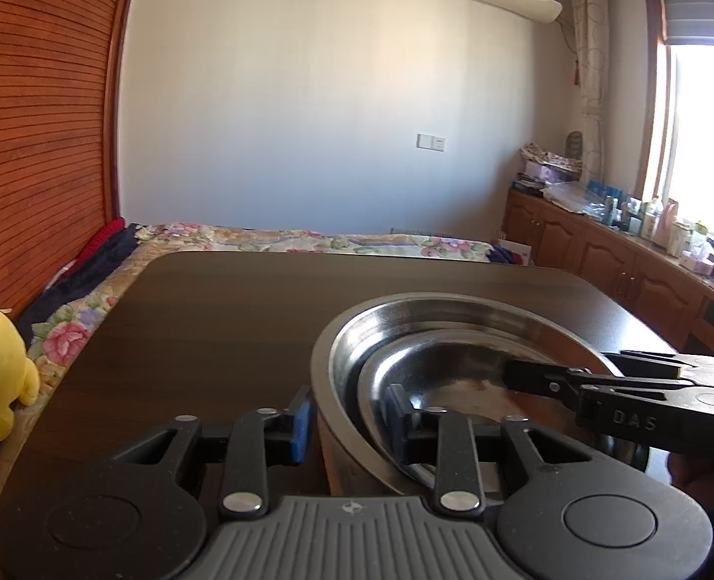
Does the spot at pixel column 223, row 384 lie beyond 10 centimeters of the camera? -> Yes
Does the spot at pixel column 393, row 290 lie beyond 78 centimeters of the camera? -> No
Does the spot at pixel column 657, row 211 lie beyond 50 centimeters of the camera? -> Yes
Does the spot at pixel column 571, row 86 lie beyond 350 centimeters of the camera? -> No
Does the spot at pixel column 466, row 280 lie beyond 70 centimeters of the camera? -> No
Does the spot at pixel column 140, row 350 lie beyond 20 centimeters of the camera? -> Yes
